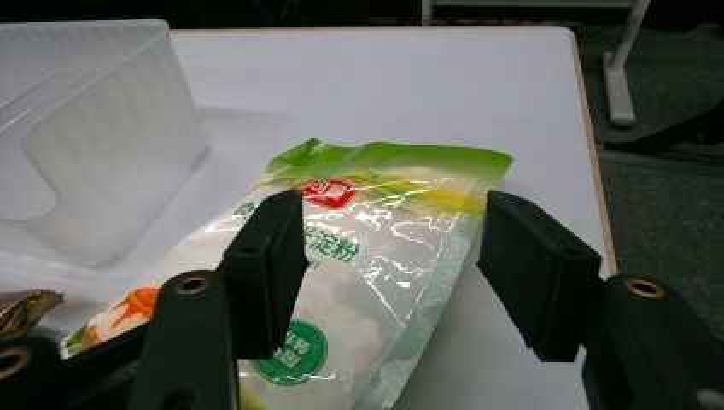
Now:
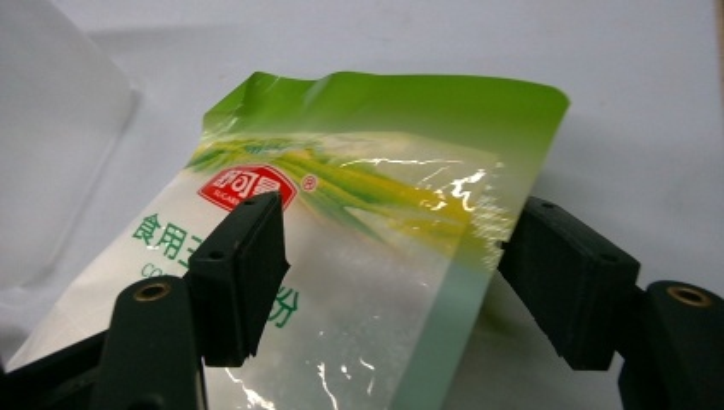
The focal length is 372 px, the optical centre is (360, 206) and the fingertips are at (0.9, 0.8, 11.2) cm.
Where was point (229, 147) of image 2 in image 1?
[293, 176]
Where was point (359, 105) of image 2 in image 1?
[387, 158]
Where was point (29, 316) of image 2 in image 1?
[96, 290]
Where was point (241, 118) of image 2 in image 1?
[294, 166]
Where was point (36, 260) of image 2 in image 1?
[107, 250]
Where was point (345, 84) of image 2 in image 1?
[377, 148]
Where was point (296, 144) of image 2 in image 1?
[351, 172]
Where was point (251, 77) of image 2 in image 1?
[310, 141]
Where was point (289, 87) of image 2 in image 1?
[332, 151]
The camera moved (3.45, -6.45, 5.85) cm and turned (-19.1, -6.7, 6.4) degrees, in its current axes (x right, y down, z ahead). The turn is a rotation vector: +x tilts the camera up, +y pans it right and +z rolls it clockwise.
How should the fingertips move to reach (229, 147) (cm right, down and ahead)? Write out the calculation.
Match in image 1: (293, 176)
Lens distortion: small
With the camera's turn undone = (293, 176) rotated by (19.1, 6.7, -6.4) degrees = (323, 50)
Parallax in y = 50 - 147 = -97 px
Pixels from centre = 50 - 206 = -156 px
Depth = (focal length * move down - pixels from centre * move ahead) / parallax = (372 * (-6.45) - (-156) * 5.85) / (-97) = (-2399.4 - (-912.6)) / (-97) = -1486.8 / (-97) = 15.3 cm
Right of the camera = (x - centre x) * depth / focal length = (229 - 360) * 15.3 / 372 = -5.4 cm
Down from the camera = (y - centre y) * depth / focal length = (147 - 206) * 15.3 / 372 = -2.4 cm
Offset = (right, down, depth) - fingertips = (-5.4, -2.4, 15.3) - (0.9, 0.8, 11.2) = (-6.3, -3.2, 4.1) cm
Would closing now pinch that exact spot? no
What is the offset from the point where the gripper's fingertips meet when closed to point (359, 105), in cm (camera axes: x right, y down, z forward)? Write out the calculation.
Match in image 1: (387, 158)
Lens distortion: small
With the camera's turn undone = (387, 158) rotated by (19.1, 6.7, -6.4) degrees = (423, 13)
Parallax in y = 13 - 105 = -92 px
Pixels from centre = 13 - 206 = -193 px
Depth = (focal length * move down - pixels from centre * move ahead) / parallax = (372 * (-6.45) - (-193) * 5.85) / (-92) = (-2399.4 - (-1129.05)) / (-92) = -1270.35 / (-92) = 13.8 cm
Right of the camera = (x - centre x) * depth / focal length = (359 - 360) * 13.8 / 372 = 0.0 cm
Down from the camera = (y - centre y) * depth / focal length = (105 - 206) * 13.8 / 372 = -3.7 cm
Offset = (right, down, depth) - fingertips = (0.0, -3.7, 13.8) - (0.9, 0.8, 11.2) = (-0.9, -4.5, 2.6) cm
Would closing now pinch that exact spot? no
